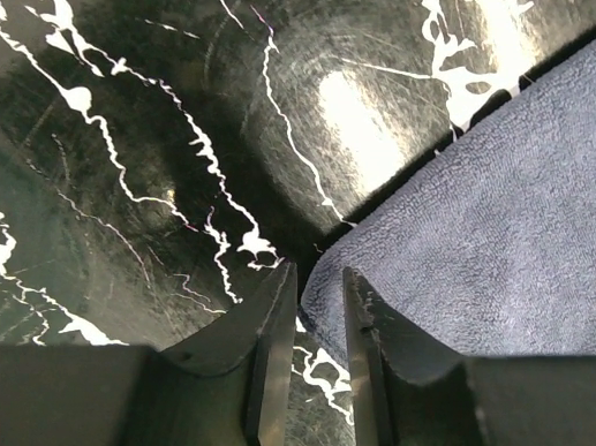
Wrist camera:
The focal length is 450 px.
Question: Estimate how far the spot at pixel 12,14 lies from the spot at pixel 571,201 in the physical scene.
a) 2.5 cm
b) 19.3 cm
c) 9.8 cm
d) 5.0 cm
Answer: b

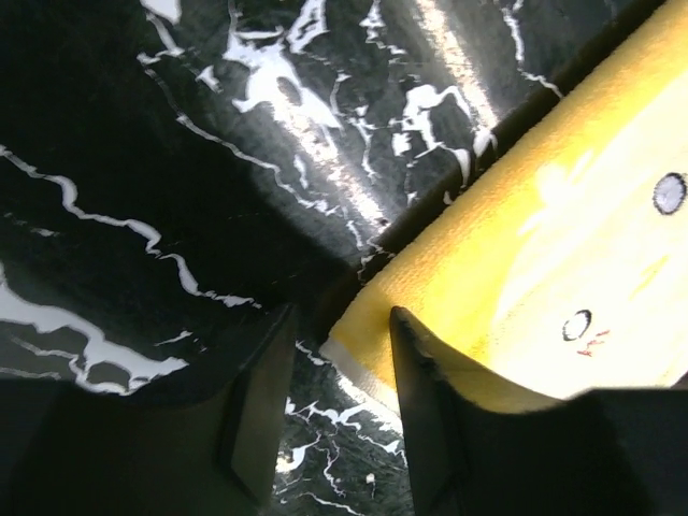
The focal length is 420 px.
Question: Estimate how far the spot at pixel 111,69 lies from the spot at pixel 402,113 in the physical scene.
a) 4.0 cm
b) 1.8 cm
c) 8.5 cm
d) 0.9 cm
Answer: c

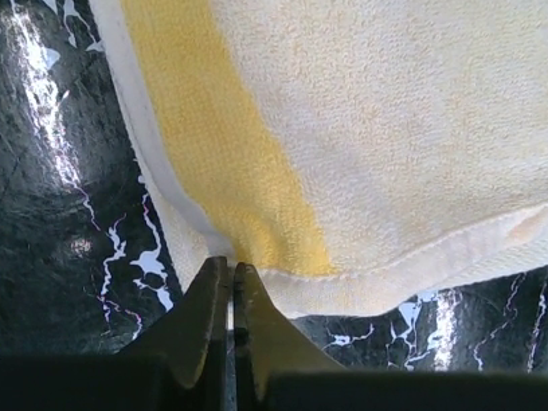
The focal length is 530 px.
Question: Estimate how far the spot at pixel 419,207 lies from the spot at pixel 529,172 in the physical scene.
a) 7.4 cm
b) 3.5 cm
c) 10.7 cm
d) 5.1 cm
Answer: b

